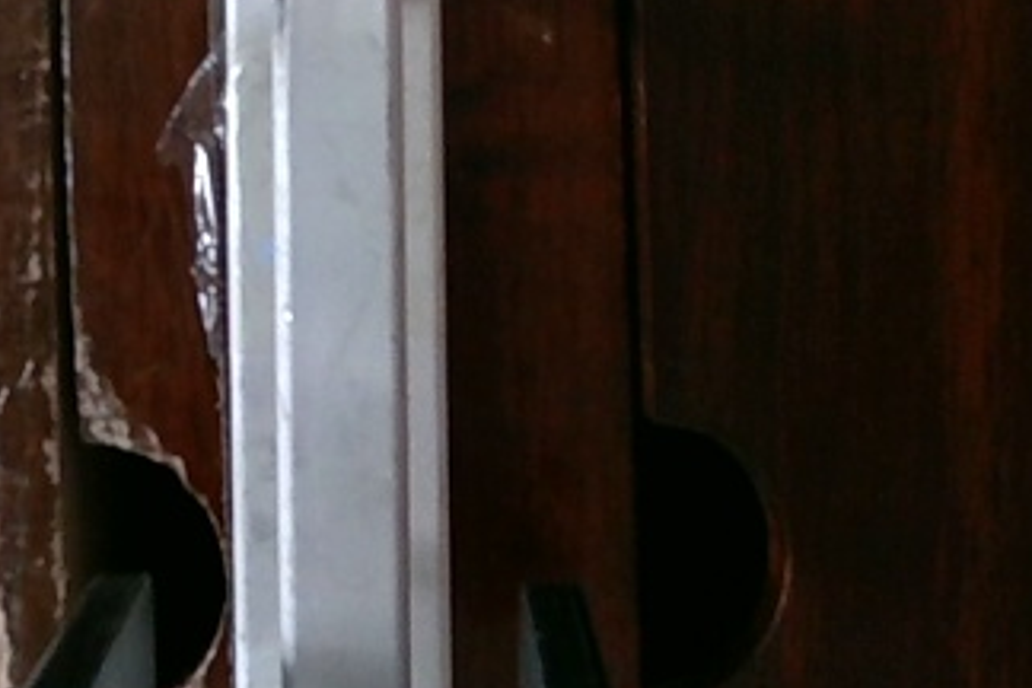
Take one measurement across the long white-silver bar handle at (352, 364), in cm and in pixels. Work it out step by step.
Physical size ≈ 3.0 cm
Opposite edges: (232, 366), (445, 363)
Size in the image = √((445 − 232)² + (366 − 363)²) = 213 px
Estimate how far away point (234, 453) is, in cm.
17.2
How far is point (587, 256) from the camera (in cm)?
18.3
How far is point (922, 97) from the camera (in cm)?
18.8
